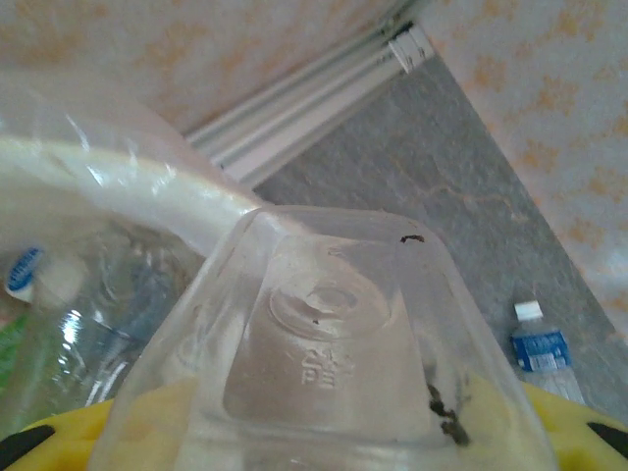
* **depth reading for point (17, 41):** 16.7 centimeters
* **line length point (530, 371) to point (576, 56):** 39.8 centimeters
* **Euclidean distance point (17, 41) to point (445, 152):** 49.6 centimeters
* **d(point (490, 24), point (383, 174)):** 24.5 centimeters
